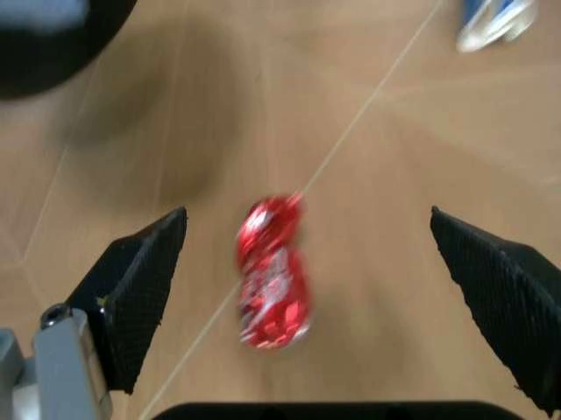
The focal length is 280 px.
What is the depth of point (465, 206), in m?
0.298
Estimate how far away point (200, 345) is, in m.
0.260
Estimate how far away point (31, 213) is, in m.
0.349
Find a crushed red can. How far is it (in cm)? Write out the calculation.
Pixel: (275, 305)
Edges: (242, 273), (302, 270)
Span in the image = √((302 - 242)² + (273 - 270)²) = 60 px
Actual span ≈ 5.3 cm
Depth = focal length · actual span / span in the image = 280 · 5.3 / 60 = 24.7 cm
